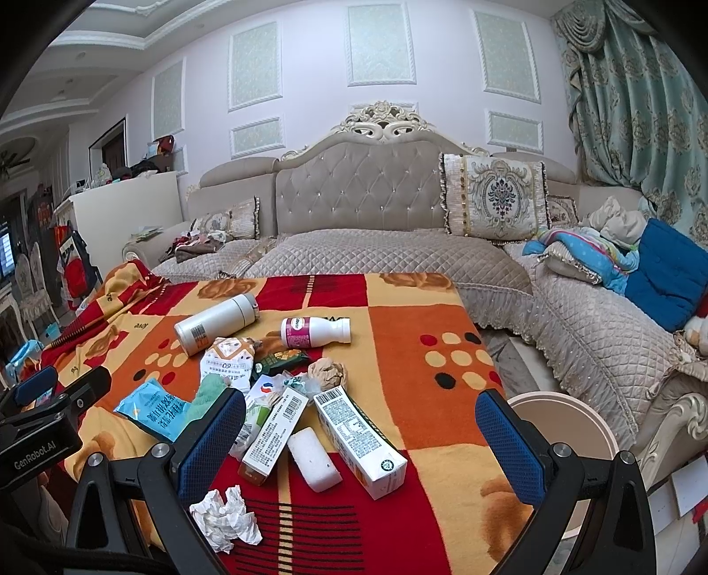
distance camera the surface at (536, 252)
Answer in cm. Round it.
117 cm
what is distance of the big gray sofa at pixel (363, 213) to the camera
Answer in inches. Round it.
63 in
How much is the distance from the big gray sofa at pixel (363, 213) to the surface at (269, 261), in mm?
670 mm
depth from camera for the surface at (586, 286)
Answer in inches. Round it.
30 in
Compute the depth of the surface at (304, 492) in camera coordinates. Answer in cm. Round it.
22 cm
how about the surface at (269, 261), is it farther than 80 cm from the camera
yes
